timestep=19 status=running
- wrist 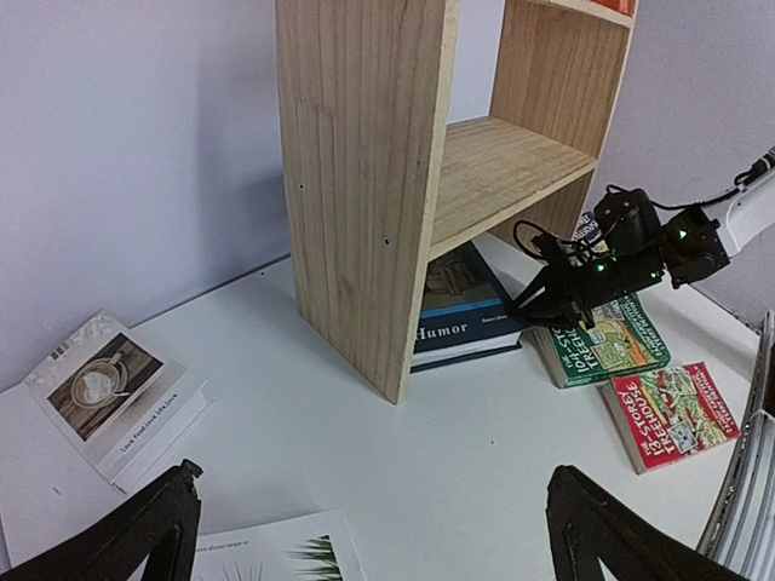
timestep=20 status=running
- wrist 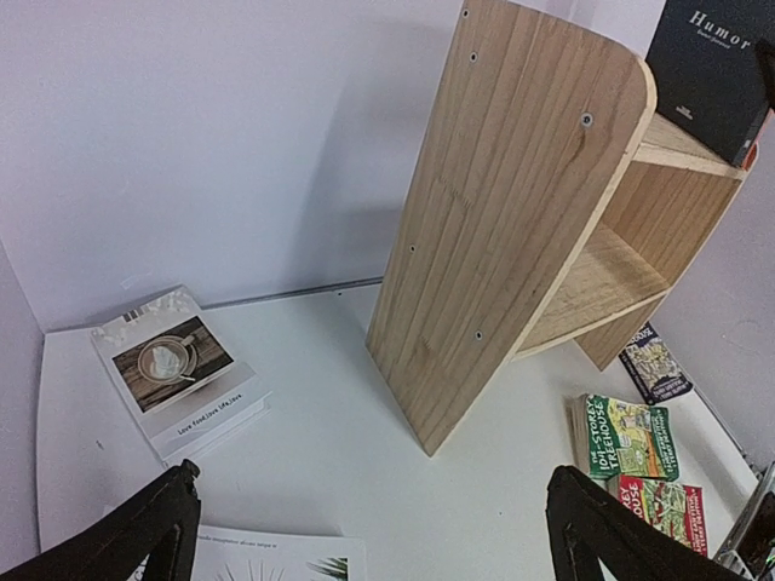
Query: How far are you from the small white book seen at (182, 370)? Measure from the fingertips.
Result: I estimate 0.441 m.
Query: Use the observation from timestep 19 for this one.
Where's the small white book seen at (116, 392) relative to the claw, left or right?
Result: Left, judging by the image.
